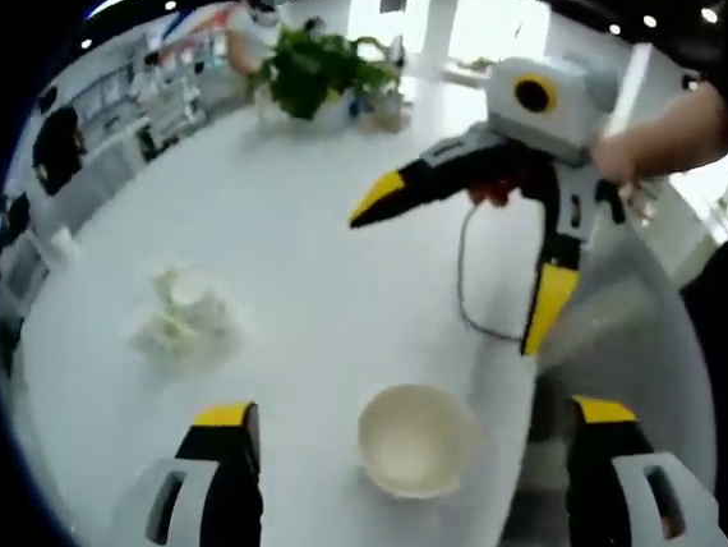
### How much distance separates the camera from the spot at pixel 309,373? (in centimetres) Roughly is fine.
26 cm, roughly.

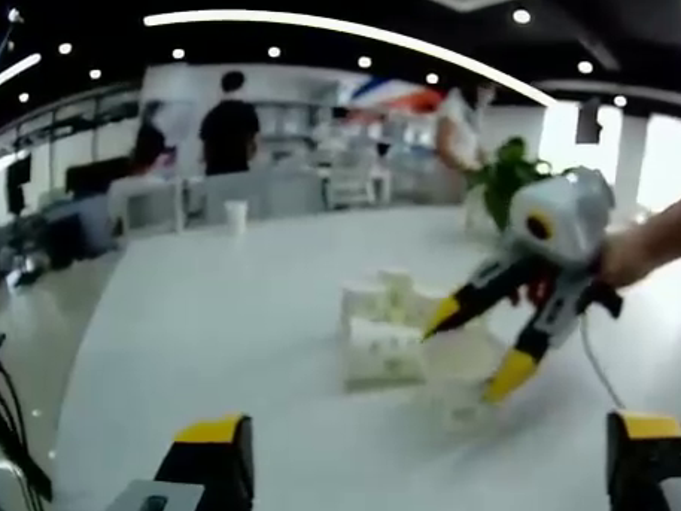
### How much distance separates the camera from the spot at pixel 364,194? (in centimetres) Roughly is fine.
305 cm, roughly.

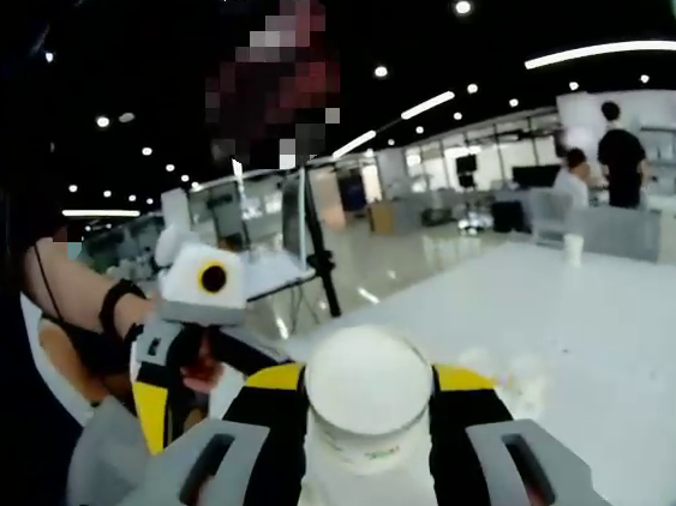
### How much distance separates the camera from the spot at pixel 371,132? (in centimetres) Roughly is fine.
502 cm, roughly.

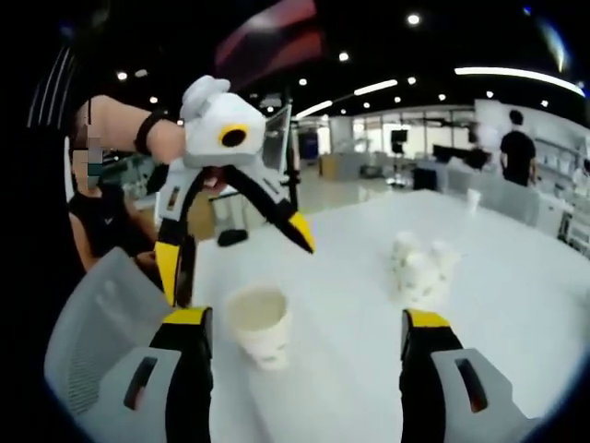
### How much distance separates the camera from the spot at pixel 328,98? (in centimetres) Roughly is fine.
444 cm, roughly.

